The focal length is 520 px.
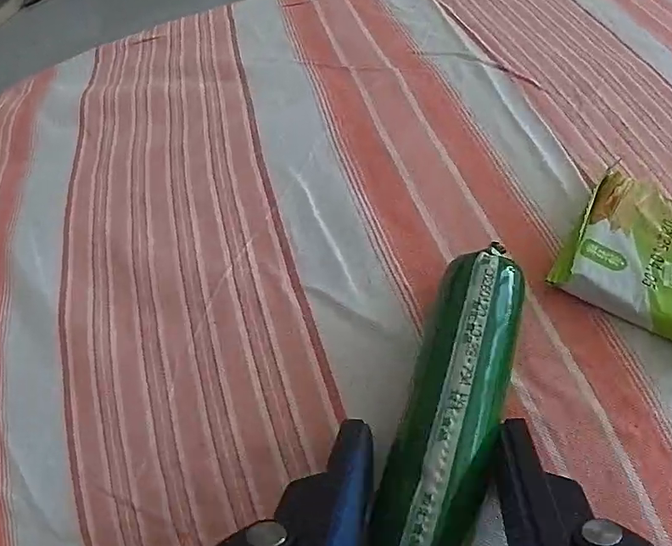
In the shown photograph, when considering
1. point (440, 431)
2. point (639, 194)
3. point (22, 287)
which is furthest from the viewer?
point (22, 287)

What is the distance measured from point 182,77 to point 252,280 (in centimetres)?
12.8

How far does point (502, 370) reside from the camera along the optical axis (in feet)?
0.37

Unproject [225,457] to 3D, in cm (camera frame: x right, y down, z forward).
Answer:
(-3.0, 4.6, 12.6)

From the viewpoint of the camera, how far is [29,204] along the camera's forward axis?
0.635 ft

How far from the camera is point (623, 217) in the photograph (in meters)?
0.14

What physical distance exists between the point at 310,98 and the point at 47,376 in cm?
14.2

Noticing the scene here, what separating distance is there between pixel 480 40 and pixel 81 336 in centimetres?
20.6

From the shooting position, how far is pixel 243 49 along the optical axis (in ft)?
0.77

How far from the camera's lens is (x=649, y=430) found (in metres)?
0.11

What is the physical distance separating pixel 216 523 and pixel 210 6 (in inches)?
61.59

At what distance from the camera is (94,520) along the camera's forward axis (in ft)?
0.39

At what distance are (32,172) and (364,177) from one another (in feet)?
0.50

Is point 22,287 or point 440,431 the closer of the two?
point 440,431

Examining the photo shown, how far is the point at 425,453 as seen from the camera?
101mm

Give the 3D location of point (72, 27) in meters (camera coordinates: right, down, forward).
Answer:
(-0.943, -0.835, 1.494)

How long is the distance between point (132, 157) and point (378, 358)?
133 mm

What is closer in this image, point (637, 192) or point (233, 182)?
point (637, 192)

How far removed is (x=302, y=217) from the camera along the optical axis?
0.17m

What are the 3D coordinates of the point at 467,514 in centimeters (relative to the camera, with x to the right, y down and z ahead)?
(2.6, 5.0, 9.7)

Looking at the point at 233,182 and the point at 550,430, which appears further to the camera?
the point at 233,182

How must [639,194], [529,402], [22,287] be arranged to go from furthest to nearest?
[22,287], [639,194], [529,402]

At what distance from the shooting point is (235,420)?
13.1cm
